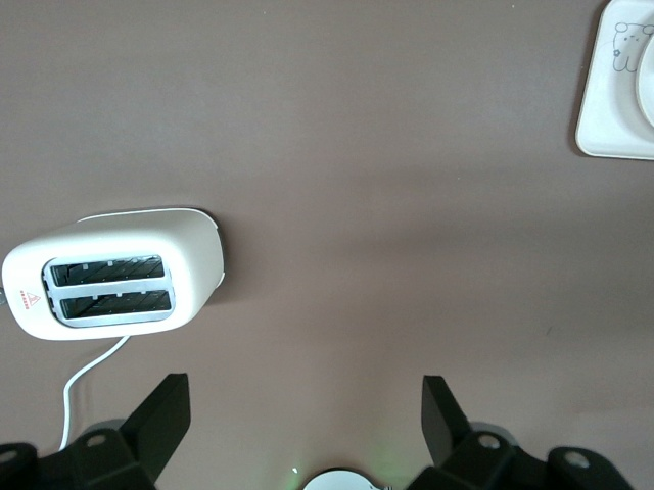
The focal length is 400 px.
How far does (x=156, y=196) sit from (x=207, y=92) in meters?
0.171

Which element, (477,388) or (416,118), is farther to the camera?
(477,388)

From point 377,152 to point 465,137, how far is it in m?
0.134

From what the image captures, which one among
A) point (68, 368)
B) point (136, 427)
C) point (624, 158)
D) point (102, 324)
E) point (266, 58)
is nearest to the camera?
point (136, 427)

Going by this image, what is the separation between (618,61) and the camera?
1.862ft

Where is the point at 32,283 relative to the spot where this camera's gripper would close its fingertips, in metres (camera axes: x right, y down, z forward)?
(-0.334, -0.023, 0.289)

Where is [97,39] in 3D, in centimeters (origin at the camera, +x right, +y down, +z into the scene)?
(-31.7, -28.7, 53.5)

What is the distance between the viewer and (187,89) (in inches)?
21.91

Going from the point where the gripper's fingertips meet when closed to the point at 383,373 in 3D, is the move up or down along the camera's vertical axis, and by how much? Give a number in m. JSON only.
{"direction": "down", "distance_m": 0.152}

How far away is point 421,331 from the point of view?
668 millimetres

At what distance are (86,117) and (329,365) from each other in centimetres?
53.2

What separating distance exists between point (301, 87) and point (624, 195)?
0.533 m

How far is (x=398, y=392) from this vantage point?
695mm

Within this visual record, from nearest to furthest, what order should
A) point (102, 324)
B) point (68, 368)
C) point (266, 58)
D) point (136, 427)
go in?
point (136, 427), point (102, 324), point (266, 58), point (68, 368)

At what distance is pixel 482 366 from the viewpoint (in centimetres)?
69.0

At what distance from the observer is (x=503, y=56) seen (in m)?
0.565

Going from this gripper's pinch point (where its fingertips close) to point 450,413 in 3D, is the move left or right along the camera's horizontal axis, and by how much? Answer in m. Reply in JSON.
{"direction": "right", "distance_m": 0.047}

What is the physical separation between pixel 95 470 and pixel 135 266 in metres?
0.457

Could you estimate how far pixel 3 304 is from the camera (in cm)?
62.1

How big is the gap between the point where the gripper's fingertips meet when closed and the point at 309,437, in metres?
0.613

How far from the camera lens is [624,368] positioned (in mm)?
705

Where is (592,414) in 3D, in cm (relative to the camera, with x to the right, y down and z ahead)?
(48.6, 30.7, 72.7)

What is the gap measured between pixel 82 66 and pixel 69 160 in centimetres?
13.2

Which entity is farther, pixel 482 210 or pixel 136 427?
pixel 482 210

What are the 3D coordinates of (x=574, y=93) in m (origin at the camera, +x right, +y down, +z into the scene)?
(0.363, -0.232, 0.582)

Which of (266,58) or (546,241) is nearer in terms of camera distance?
(266,58)

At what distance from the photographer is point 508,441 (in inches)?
4.06
